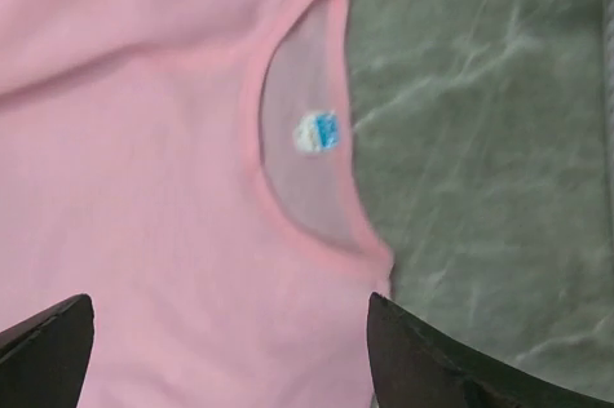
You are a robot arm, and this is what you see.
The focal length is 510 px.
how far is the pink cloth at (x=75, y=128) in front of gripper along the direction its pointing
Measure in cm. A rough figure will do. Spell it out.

Nineteen centimetres

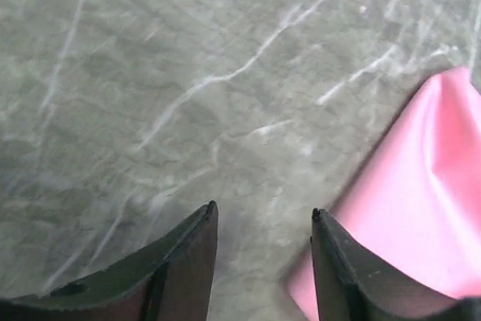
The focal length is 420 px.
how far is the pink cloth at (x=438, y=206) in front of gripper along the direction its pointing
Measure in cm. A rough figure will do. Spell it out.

Eight centimetres

